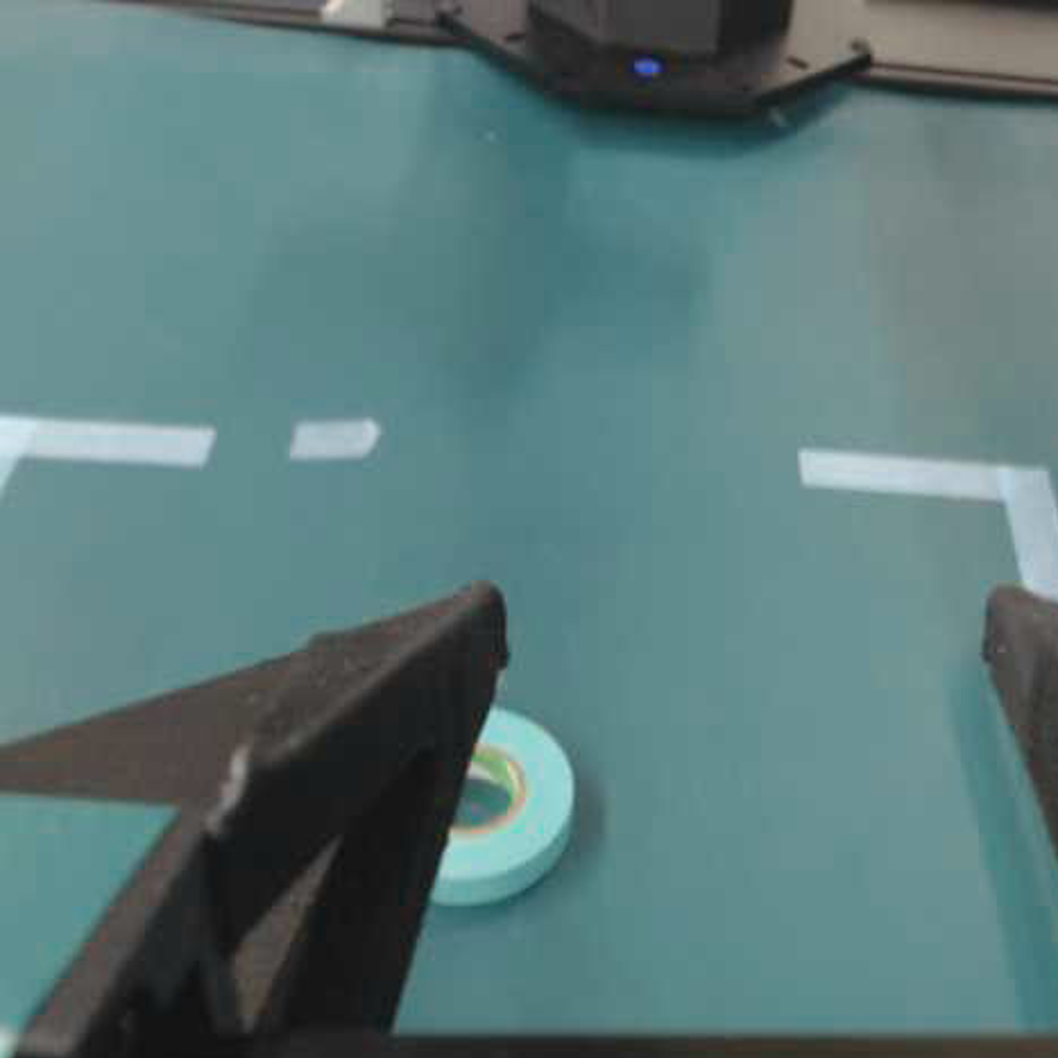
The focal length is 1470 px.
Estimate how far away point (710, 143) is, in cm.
65.0
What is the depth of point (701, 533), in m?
0.466
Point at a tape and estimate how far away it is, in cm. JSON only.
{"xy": [501, 855], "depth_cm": 35.9}
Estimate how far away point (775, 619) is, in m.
0.442
